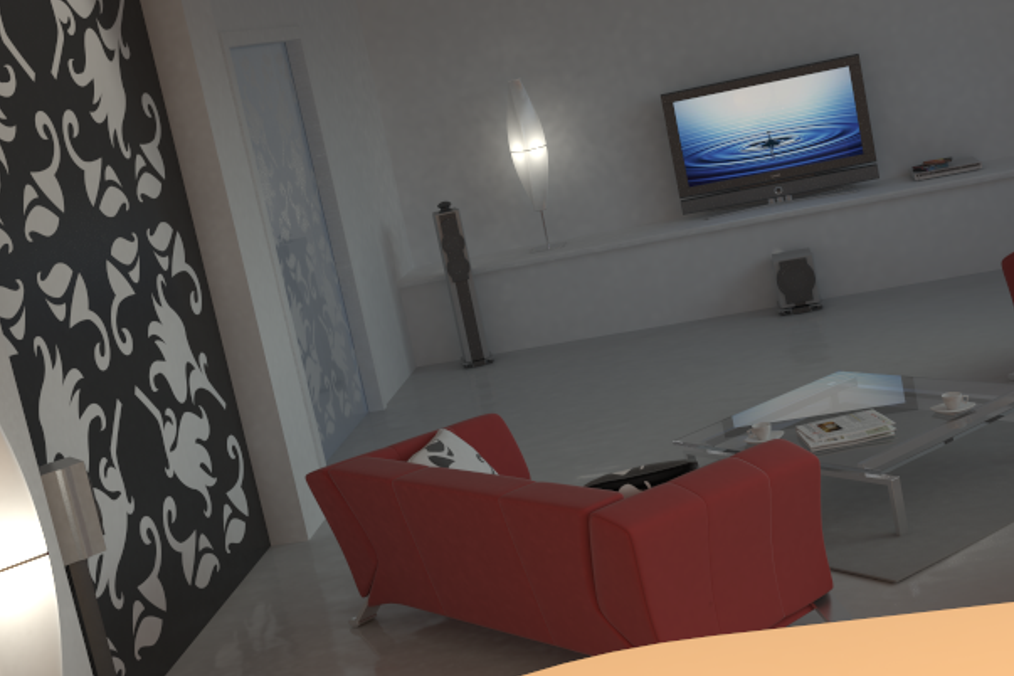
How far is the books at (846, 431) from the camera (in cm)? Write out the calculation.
Endpoints: (802, 442), (892, 421)
Actual size: about 38.8 cm
Size in the image = sqrt((892 - 802)^2 + (442 - 421)^2) = 92 px
Focal length: about 1490 px
Depth = focal length * actual size / size in the image = 1490 * 38.8 / 92 = 628.4 cm
